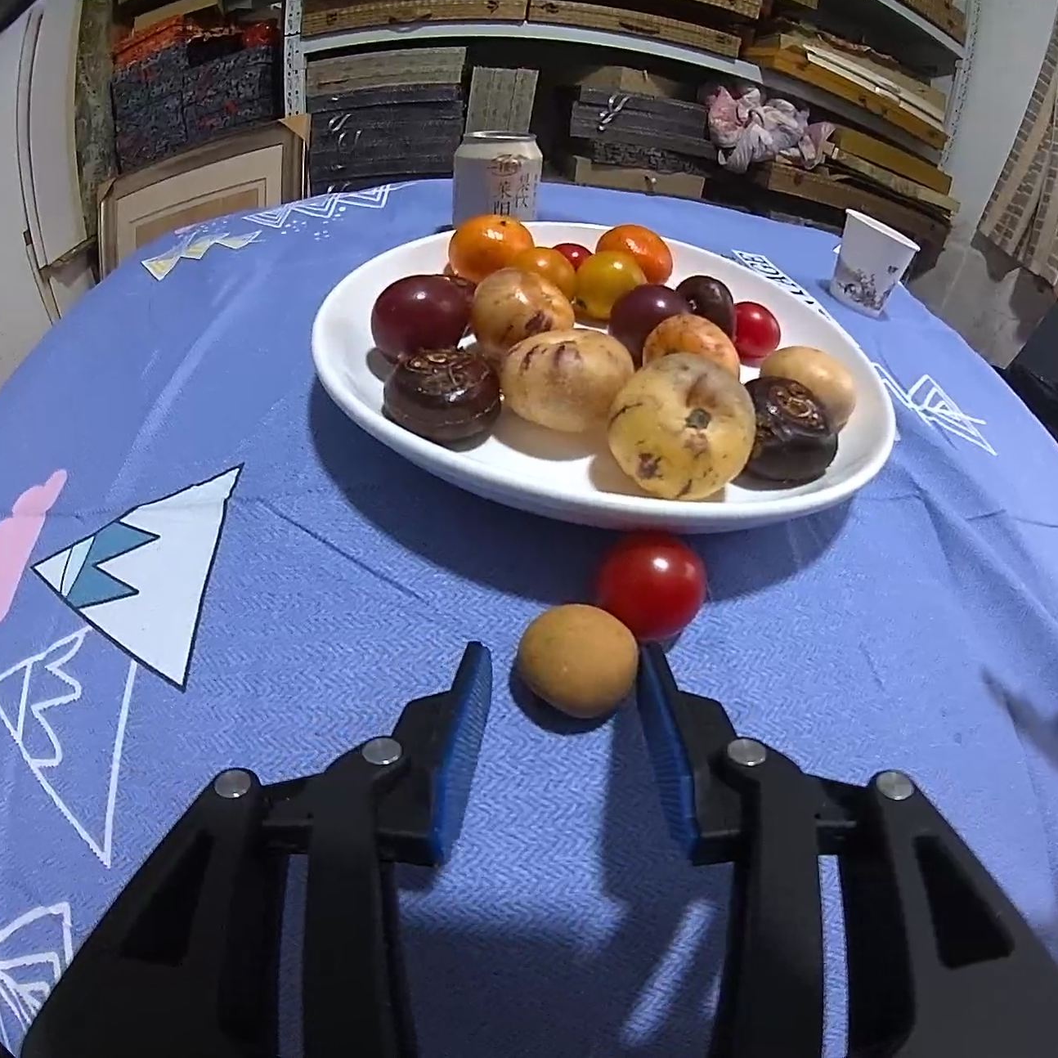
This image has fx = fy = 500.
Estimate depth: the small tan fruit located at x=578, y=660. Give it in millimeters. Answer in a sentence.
The estimated depth of the small tan fruit located at x=578, y=660 from the camera is 113 millimeters.

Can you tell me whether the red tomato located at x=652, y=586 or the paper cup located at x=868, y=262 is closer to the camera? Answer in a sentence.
Comparing how far the red tomato located at x=652, y=586 and the paper cup located at x=868, y=262 are from the camera, the nearer is the red tomato.

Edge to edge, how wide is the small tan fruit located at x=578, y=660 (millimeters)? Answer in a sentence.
The width of the small tan fruit located at x=578, y=660 is 30 millimeters.

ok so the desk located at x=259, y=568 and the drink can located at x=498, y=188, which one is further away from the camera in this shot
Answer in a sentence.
Comparing the desk located at x=259, y=568 with the drink can located at x=498, y=188, the object at greater depth is the drink can.

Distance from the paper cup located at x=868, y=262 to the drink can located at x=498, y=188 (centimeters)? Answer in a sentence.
The paper cup located at x=868, y=262 lies at a distance from the drink can located at x=498, y=188 of about 31.0 centimeters.

